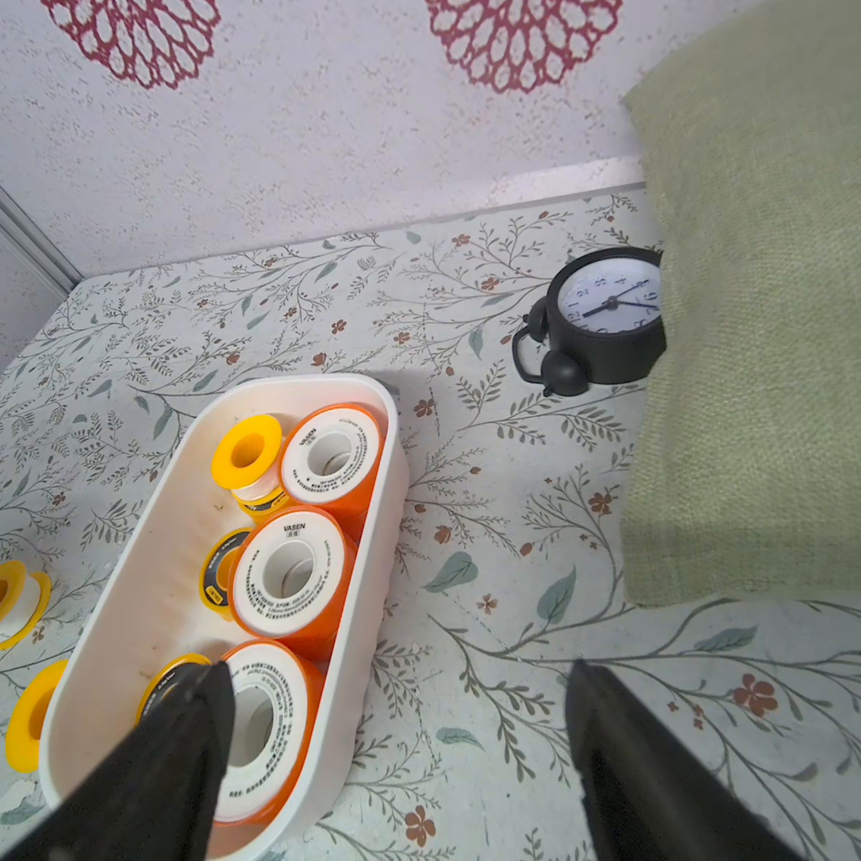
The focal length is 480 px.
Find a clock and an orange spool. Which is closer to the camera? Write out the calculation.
Clock: at (597, 315), depth ~ 33.1 cm
Orange spool: at (295, 566), depth ~ 28.4 cm
Comparison: 28.4 < 33.1
Closer: orange spool
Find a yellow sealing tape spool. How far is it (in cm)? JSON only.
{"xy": [27, 715], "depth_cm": 30.3}
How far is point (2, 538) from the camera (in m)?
0.453
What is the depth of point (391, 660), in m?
0.276
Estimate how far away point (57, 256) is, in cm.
75.4
